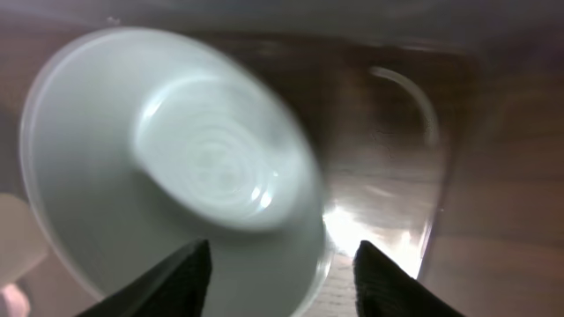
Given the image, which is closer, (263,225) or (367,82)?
(367,82)

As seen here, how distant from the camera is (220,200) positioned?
14.6 cm

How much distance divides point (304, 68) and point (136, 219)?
112mm

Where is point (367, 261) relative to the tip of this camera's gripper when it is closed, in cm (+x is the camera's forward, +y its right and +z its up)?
(-1.2, 2.6, 0.5)

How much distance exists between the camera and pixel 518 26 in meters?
0.097

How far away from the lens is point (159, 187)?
0.149 metres

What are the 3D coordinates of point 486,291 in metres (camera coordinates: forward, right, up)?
(0.130, 0.095, -0.062)

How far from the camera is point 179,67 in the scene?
126mm

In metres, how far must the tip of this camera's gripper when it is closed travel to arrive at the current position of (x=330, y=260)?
0.059

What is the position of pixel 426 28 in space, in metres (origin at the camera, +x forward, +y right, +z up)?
(0.104, 0.054, 0.047)

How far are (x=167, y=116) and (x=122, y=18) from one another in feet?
0.169

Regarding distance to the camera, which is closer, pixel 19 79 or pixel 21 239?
pixel 19 79

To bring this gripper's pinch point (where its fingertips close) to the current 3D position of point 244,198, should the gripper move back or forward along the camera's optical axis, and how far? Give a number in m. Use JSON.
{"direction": "forward", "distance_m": 0.048}

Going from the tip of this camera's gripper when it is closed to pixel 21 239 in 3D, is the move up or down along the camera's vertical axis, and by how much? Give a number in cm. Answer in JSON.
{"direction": "down", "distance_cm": 2.7}

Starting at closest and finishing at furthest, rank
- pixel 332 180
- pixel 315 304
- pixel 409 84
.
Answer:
pixel 409 84
pixel 332 180
pixel 315 304

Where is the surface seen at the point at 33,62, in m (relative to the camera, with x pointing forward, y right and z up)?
(0.159, -0.138, 0.053)

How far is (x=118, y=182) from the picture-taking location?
0.143m

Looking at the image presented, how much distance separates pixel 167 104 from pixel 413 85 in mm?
108

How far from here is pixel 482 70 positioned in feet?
0.340

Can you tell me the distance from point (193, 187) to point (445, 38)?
128 mm

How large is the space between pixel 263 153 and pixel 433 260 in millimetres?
93

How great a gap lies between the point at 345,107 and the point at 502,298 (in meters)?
0.113

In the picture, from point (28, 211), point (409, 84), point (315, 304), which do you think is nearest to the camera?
point (409, 84)

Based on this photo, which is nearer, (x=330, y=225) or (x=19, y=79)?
(x=330, y=225)

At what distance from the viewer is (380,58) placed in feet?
0.366

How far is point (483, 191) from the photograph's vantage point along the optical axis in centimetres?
11.7

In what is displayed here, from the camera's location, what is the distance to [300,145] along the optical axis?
0.126 metres
